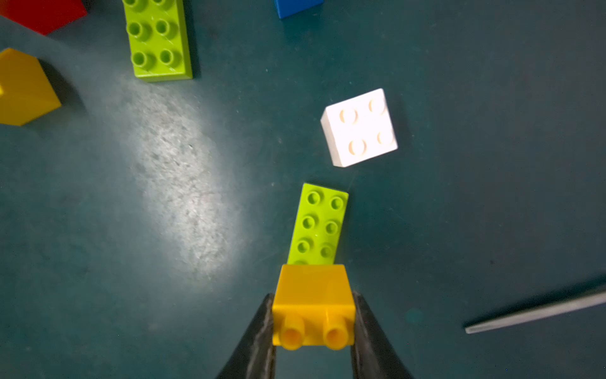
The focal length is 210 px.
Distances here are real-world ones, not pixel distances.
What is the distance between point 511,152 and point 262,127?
0.19 metres

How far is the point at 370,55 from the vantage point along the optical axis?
154 millimetres

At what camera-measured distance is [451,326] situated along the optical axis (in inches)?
6.82

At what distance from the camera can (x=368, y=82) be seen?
156 millimetres

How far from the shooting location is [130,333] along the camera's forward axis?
16.1 cm

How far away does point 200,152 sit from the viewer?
153 mm

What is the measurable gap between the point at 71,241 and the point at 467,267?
30.1 centimetres

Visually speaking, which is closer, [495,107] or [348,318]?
[348,318]

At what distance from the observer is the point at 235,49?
149mm

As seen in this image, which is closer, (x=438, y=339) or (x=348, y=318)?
(x=348, y=318)

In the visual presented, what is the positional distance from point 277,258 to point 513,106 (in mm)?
210

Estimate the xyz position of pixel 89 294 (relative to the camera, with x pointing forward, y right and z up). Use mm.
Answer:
(157, -159, -74)

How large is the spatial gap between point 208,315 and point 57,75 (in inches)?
7.44

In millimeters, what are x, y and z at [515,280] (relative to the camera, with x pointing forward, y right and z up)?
(173, 173, -71)

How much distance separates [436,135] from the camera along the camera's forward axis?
16.1cm

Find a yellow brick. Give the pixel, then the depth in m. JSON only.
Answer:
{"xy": [313, 286], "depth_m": 0.092}

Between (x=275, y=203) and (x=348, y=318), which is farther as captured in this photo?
(x=275, y=203)

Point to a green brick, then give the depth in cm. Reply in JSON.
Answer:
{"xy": [319, 223], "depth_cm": 14.7}

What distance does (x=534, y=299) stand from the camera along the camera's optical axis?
17.5 cm
